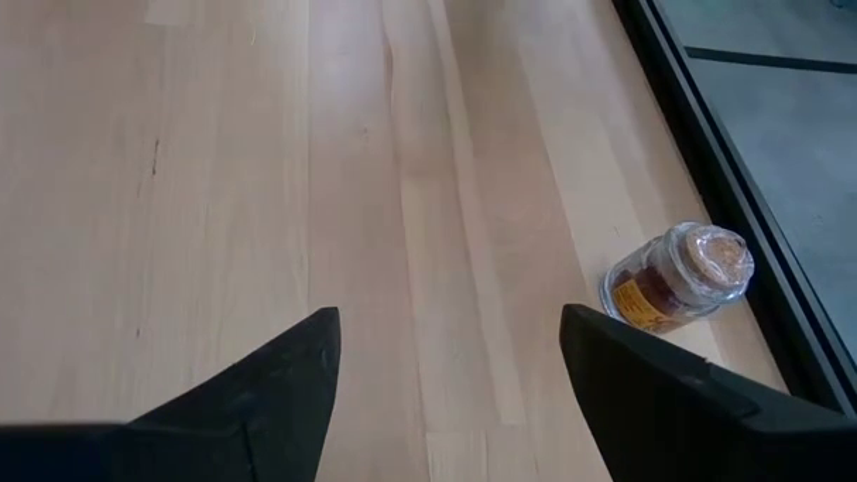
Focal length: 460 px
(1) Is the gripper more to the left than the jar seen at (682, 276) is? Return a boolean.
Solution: true
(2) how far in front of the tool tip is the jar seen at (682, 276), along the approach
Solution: roughly 8.6 centimeters
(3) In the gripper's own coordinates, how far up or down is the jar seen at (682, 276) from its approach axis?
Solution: down 2.2 centimeters
